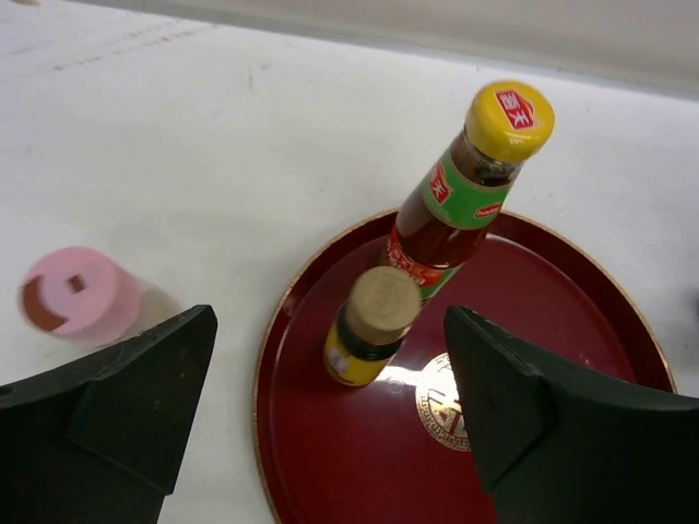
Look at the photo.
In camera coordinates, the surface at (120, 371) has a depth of 9 centimeters.
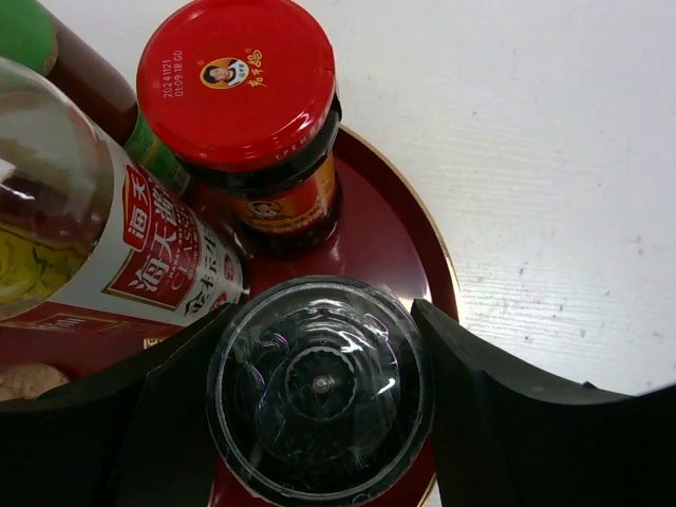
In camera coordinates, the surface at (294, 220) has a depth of 20 centimeters.
